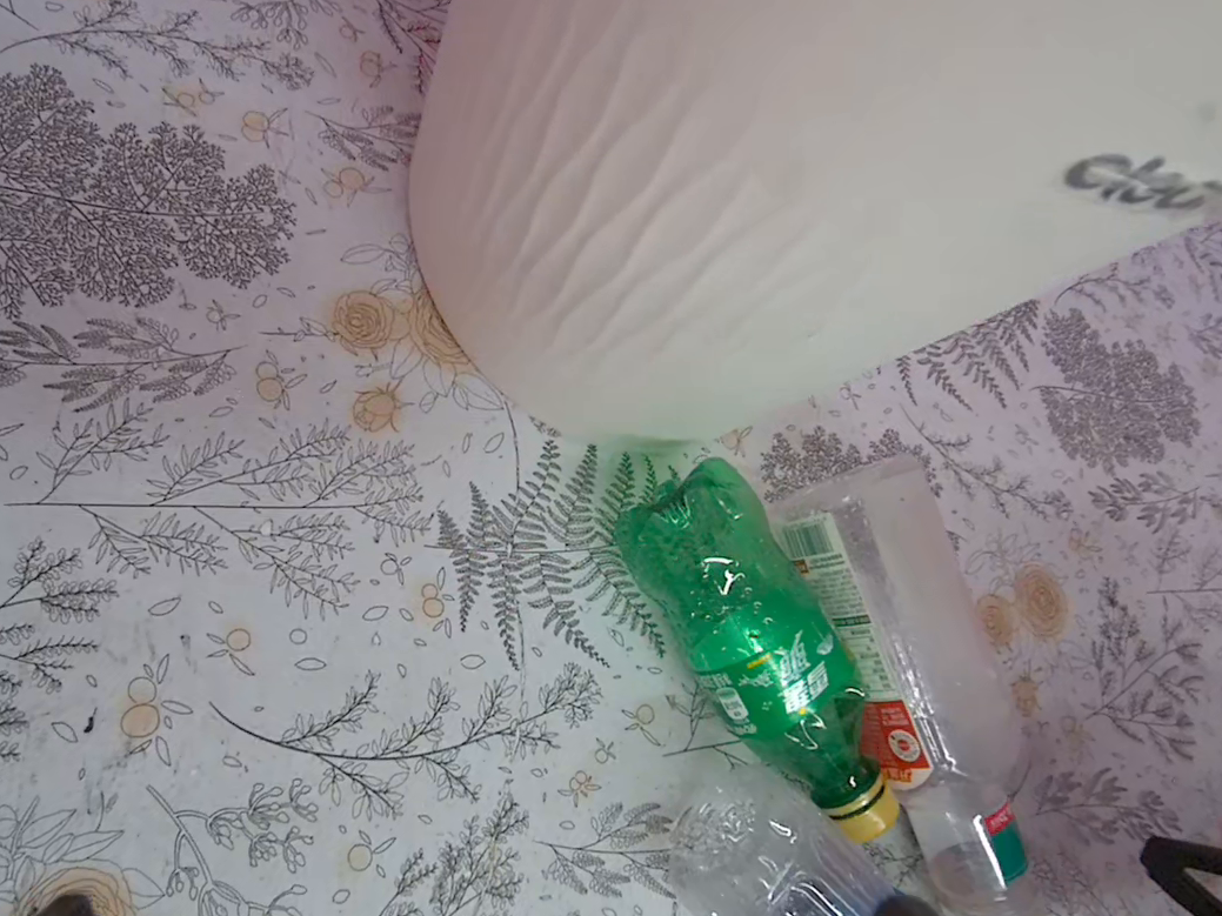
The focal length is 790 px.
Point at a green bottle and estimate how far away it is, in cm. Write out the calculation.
Pixel: (773, 666)
Edges: (664, 486), (878, 836)
Apparent size = √((878 − 664)² + (836 − 486)²) = 410 px
Physical size ≈ 16.5 cm
Depth = focal length × physical size / apparent size = 790 × 16.5 / 410 = 31.8 cm
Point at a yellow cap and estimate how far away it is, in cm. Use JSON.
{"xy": [867, 817], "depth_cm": 33.2}
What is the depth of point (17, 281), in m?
0.31
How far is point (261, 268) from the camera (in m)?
0.34
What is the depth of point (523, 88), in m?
0.24
